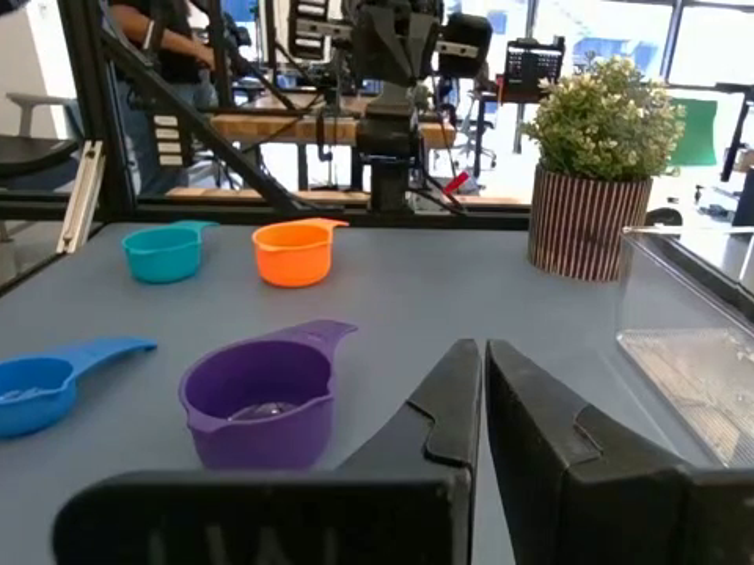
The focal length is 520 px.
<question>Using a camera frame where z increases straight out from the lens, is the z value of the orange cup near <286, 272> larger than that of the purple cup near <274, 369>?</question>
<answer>yes</answer>
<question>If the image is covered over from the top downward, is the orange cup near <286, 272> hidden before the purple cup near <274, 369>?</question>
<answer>yes</answer>
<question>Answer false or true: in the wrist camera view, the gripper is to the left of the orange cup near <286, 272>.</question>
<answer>false</answer>
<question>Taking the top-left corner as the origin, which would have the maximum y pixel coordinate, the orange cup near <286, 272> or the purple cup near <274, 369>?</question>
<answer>the purple cup</answer>
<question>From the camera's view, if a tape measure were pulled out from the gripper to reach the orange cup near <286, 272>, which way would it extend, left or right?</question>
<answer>left</answer>
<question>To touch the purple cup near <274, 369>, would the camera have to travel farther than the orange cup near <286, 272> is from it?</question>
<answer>no</answer>
